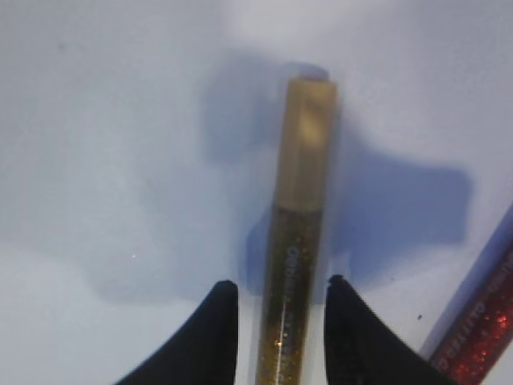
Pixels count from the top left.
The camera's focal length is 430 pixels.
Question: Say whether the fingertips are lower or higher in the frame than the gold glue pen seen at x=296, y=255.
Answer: lower

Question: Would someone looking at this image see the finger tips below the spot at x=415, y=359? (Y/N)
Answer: N

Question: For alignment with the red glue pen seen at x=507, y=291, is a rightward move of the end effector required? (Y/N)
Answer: Y

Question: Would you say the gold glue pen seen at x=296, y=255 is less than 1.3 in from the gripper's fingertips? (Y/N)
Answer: Y

